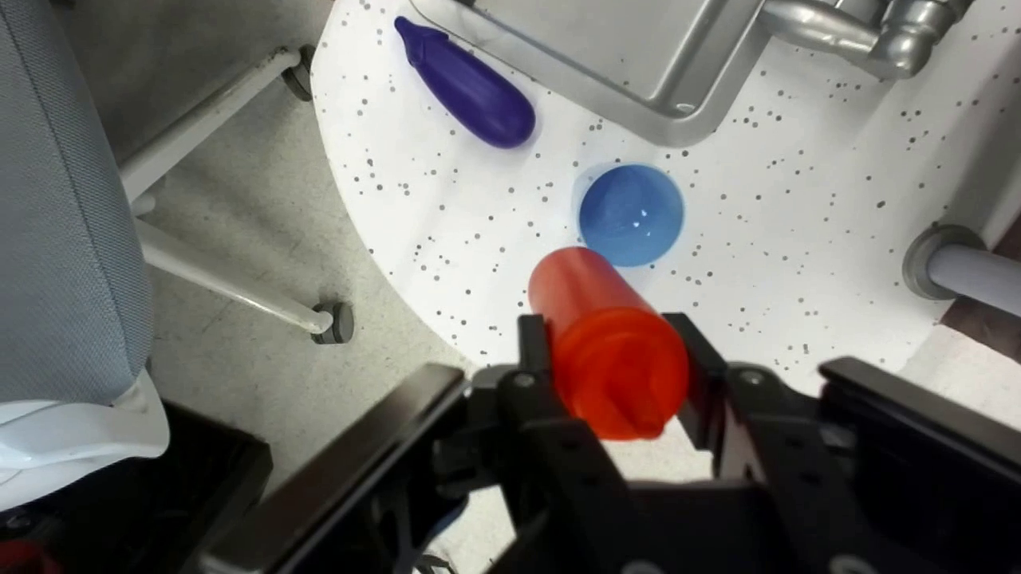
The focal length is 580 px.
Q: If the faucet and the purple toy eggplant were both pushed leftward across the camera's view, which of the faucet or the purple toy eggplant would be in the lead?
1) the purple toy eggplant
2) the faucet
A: 1) the purple toy eggplant
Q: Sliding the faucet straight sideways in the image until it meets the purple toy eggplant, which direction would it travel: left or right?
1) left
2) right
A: 1) left
